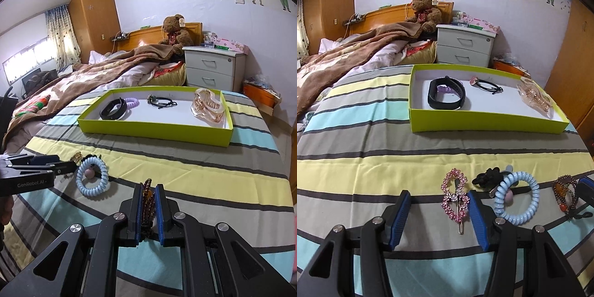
(1) What's the distance from my viewpoint to the striped bedspread at [371, 164]? No need to be exact.
Solution: From where the picture was taken, the striped bedspread at [371, 164] is about 5 inches away.
(2) the spot at pixel [477, 55] further than 44 inches from cam
True or false?
Solution: false
(3) Length of the straight line joining the striped bedspread at [371, 164] and the spot at pixel [376, 118]? No need to be exact.
Solution: Between the striped bedspread at [371, 164] and the spot at pixel [376, 118], the distance is 3 inches.
(4) In this picture, how far from the camera is the spot at pixel [412, 144]? No need to be exact.
Solution: The z-distance from the camera to the spot at pixel [412, 144] is 6 inches.
(5) How far into the scene is the spot at pixel [527, 216], counting from the camera? No need to be exact.
Solution: The z-distance from the camera to the spot at pixel [527, 216] is 4 inches.
(6) how far is it the spot at pixel [426, 107] to the spot at pixel [432, 160]
No need to be exact.
Solution: Going straight from the spot at pixel [426, 107] to the spot at pixel [432, 160] covers 3 inches.
(7) Would you say the spot at pixel [518, 192] sits under 2.4 inches away from the camera? True or false?
Solution: false
(8) What's the camera depth reading for the spot at pixel [376, 118]? No need to be exact.
Solution: The camera sees the spot at pixel [376, 118] at a depth of 7 inches.
